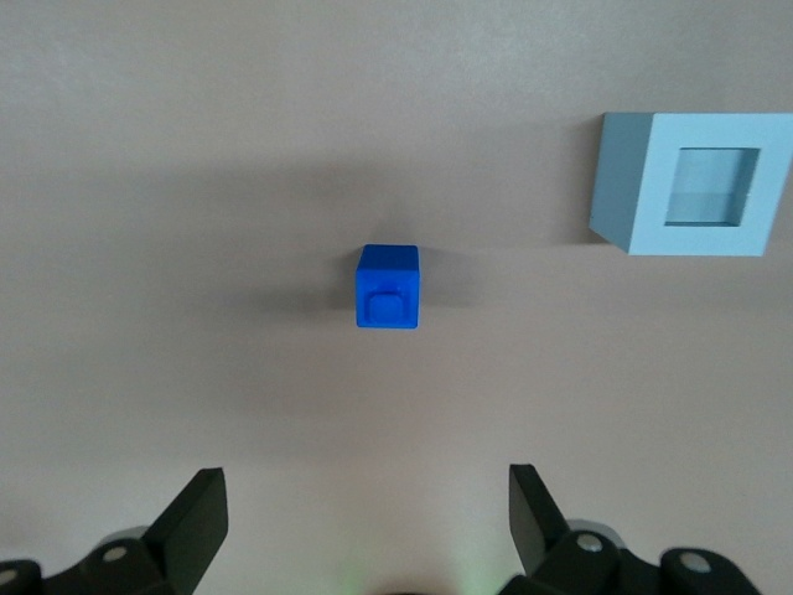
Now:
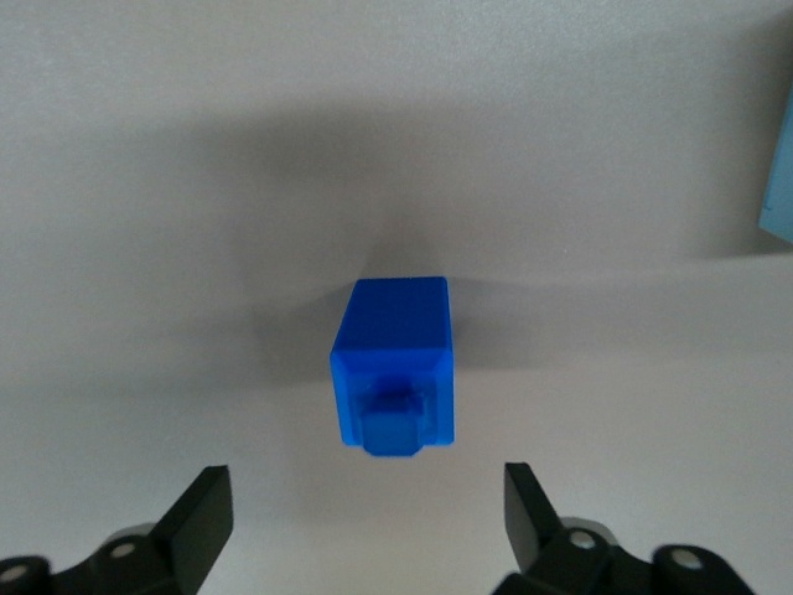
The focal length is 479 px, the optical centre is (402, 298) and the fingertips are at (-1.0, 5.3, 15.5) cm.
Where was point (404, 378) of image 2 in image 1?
[393, 284]
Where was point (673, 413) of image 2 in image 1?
[550, 343]
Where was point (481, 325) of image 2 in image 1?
[436, 276]
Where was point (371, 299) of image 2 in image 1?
[374, 251]
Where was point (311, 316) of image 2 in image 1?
[336, 268]
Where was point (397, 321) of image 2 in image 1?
[390, 261]
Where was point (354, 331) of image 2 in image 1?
[368, 262]
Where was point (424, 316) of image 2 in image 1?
[404, 260]
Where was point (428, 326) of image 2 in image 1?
[408, 261]
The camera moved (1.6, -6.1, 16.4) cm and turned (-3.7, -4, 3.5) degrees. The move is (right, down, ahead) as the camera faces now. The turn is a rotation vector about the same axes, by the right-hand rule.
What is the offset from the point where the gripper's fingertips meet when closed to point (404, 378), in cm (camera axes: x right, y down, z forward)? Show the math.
In image 1: (393, 284)
Lens distortion: small
With the camera's turn undone = (393, 284) rotated by (3.7, 4, -3.5) degrees = (425, 252)
Shift in y = 252 - 378 = -126 px
Pixels from centre = 252 - 298 = -46 px
Depth = (focal length × move down - pixels from centre × move ahead) / shift = (479 × (-6.1) - (-46) × 16.4) / (-126) = (-2921.9 - (-754.4)) / (-126) = -2167.5 / (-126) = 17.2 cm
Right of the camera = (x - centre x) × depth / focal length = (404 - 402) × 17.2 / 479 = 0.1 cm
Down from the camera = (y - centre y) × depth / focal length = (378 - 298) × 17.2 / 479 = 2.9 cm
From the fingertips = (right, down, depth) - fingertips = (0.1, 2.9, 17.2) - (-1.0, 5.3, 15.5) = (1.1, -2.4, 1.7) cm
Between the fingers? no
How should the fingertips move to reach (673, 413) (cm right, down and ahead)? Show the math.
In image 1: (550, 343)
Lens distortion: small
With the camera's turn undone = (550, 343) rotated by (3.7, 4, -3.5) degrees = (589, 302)
Shift in y = 302 - 413 = -111 px
Pixels from centre = 302 - 298 = 4 px
Depth = (focal length × move down - pixels from centre × move ahead) / shift = (479 × (-6.1) - 4 × 16.4) / (-111) = (-2921.9 - 65.6) / (-111) = -2987.5 / (-111) = 26.9 cm
Right of the camera ≈ 15.4 cm
Down from the camera ≈ 6.5 cm
From the fingertips = (right, down, depth) - fingertips = (15.4, 6.5, 26.9) - (-1.0, 5.3, 15.5) = (16.4, 1.2, 11.4) cm
Between the fingers? no
